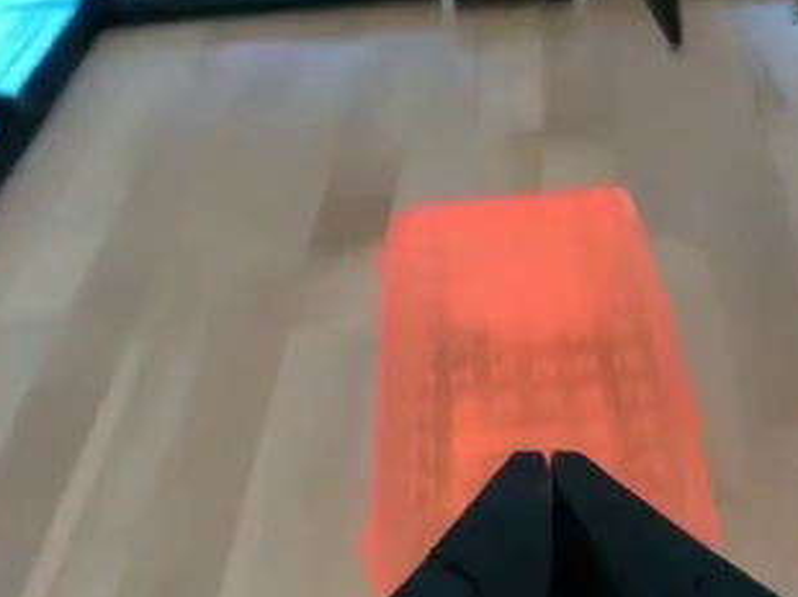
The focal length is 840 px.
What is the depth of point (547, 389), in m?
0.407
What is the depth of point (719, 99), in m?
0.560
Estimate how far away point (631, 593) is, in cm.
6.9
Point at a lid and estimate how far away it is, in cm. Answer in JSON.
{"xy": [528, 371], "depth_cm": 41.5}
